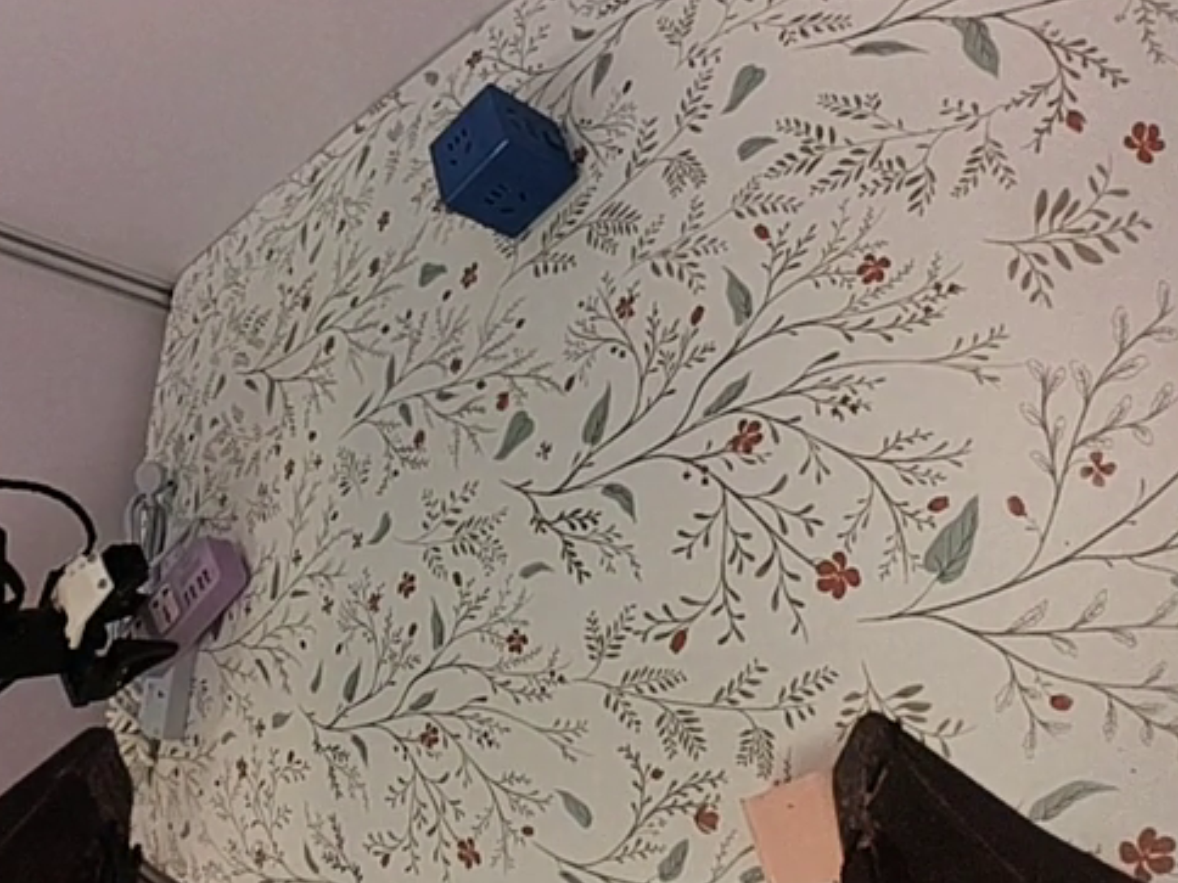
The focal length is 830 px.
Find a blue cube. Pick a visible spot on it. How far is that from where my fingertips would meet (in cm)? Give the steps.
Where the fingertips would meet: pixel (483, 780), depth ≈ 9.3 cm
Blue cube: pixel (505, 164), depth ≈ 46.0 cm
Ahead = object depth - fingertip depth = 46.0 - 9.3 = 36.7 cm
Right of the fingertips ≈ 1.7 cm
Down from the fingertips ≈ -15.9 cm
Distance = sqrt(ahead^2 + right^2 + down^2) = sqrt(36.7^2 + 1.7^2 + (-15.9)^2) = 40.0 cm
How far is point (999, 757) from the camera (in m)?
0.22
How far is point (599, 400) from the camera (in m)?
0.42
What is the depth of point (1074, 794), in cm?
19.6
